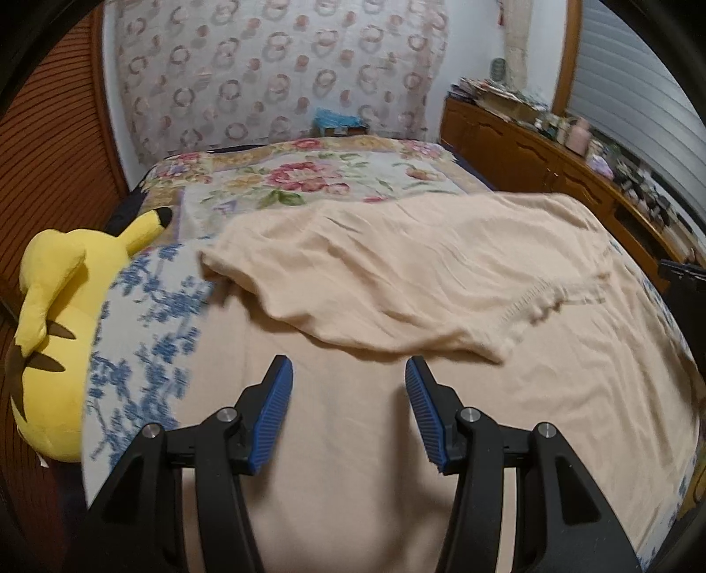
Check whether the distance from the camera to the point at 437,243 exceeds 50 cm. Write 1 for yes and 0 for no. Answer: 0
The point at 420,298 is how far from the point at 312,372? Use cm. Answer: 8.5 cm
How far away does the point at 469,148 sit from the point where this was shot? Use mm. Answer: 1664 mm
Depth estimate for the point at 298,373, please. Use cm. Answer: 13.6 cm
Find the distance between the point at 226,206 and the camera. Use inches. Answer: 29.4 in
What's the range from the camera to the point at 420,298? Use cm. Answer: 17.5 cm
